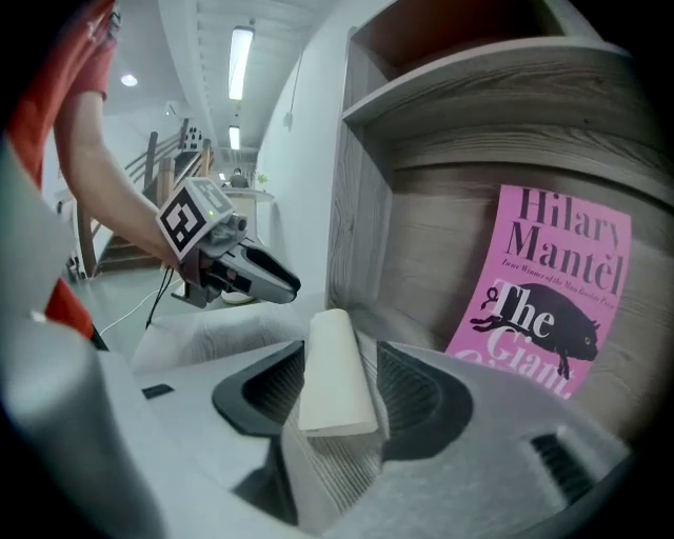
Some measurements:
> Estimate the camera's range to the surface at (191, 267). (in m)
0.141 metres
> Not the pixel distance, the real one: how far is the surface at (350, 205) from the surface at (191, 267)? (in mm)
244 millimetres
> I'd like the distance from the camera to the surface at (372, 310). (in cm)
32.4 centimetres
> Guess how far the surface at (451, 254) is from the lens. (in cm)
22.4 centimetres
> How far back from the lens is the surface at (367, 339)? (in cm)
24.1 centimetres
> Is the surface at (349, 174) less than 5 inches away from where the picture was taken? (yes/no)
no
